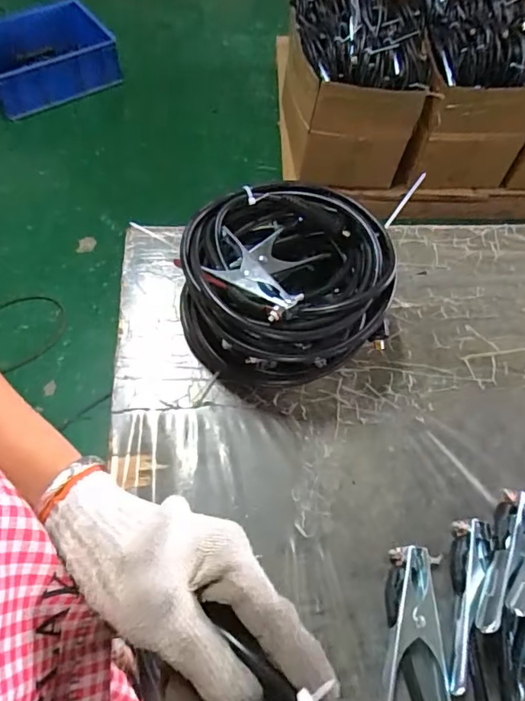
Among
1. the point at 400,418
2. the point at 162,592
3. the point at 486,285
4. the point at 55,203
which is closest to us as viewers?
the point at 162,592

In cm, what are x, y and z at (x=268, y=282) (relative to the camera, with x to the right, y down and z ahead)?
(0.6, -6.3, 46.5)

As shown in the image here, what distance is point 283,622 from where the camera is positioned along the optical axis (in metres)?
0.25

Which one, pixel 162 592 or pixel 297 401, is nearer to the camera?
pixel 162 592

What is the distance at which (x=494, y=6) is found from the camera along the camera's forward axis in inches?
47.63

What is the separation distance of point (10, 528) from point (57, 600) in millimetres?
52

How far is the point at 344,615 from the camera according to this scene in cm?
44.5

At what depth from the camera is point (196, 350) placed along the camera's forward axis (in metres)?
0.55

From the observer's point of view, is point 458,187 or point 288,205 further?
point 458,187

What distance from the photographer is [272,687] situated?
25.0 cm

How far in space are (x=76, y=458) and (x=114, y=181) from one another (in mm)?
1640

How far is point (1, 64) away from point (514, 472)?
2160mm

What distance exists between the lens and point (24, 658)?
0.23 meters

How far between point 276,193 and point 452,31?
0.95m

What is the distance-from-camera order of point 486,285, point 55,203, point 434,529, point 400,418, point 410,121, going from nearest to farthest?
point 434,529 → point 400,418 → point 486,285 → point 410,121 → point 55,203

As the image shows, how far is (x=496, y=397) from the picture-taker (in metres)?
0.55

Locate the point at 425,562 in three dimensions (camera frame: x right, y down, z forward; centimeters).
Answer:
(14.2, 18.3, 45.1)

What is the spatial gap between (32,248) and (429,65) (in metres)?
1.24

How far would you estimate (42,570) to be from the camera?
0.789 feet

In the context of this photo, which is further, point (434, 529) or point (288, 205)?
point (288, 205)

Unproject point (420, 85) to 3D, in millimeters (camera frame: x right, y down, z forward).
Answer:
(377, -629, 1182)

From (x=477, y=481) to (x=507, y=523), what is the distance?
0.05 meters

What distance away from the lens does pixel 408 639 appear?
423mm
